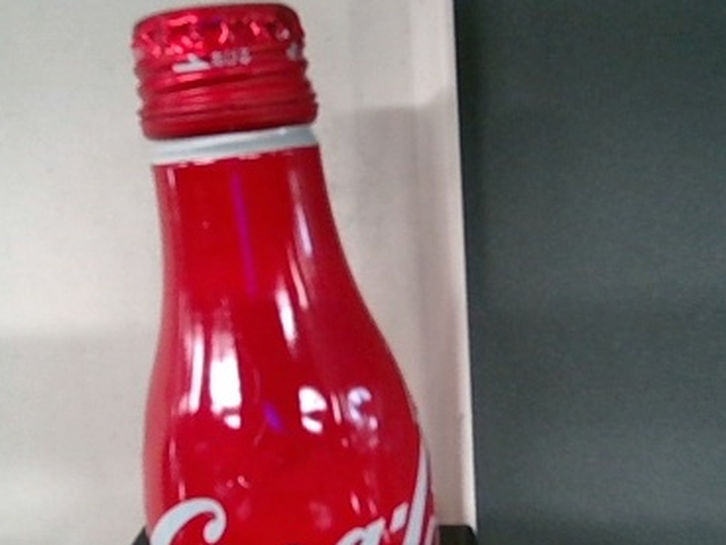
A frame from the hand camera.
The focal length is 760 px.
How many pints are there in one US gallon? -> There are eight pints in one US gallon.
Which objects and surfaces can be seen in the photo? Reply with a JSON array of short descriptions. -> ["shiny bottle with a screw cap", "pale flat surface", "dark grey surface"]
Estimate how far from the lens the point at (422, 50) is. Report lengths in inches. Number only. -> 7.3
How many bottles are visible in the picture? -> There is one bottle.
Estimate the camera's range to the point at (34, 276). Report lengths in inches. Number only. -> 7.5
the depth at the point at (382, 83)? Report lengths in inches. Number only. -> 7.3
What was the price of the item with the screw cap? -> Can't tell from the photo.
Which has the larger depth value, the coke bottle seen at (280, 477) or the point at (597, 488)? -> point at (597, 488)
